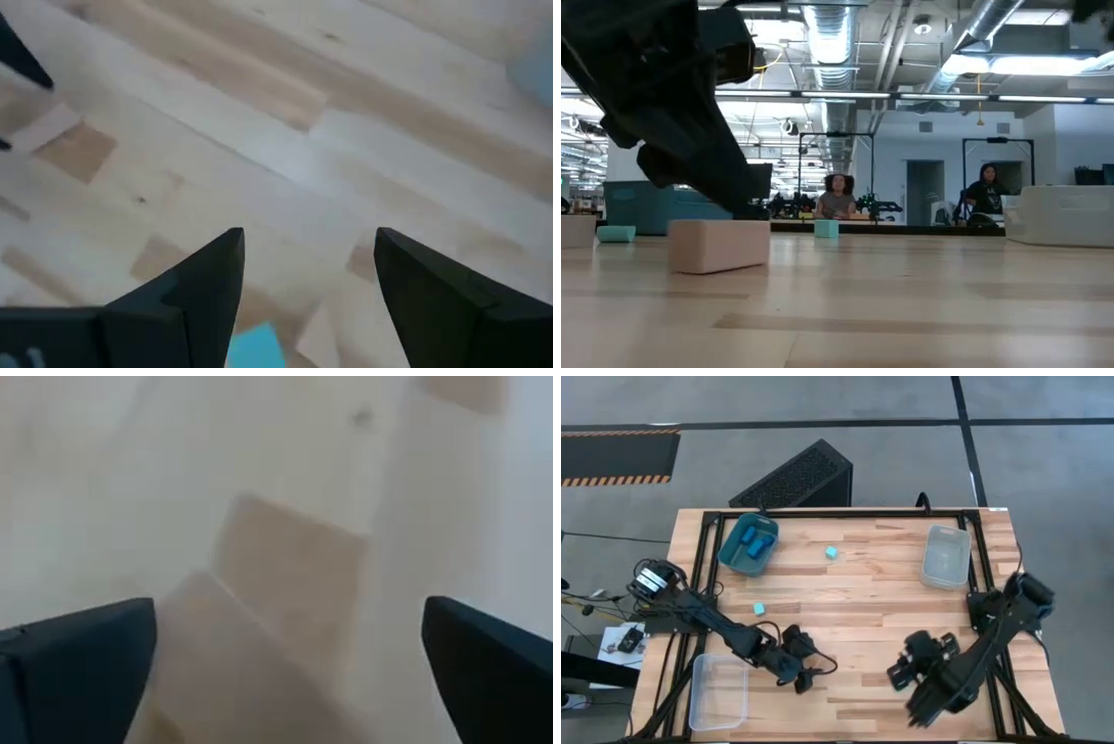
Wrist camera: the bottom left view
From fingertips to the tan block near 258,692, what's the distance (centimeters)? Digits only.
4.1
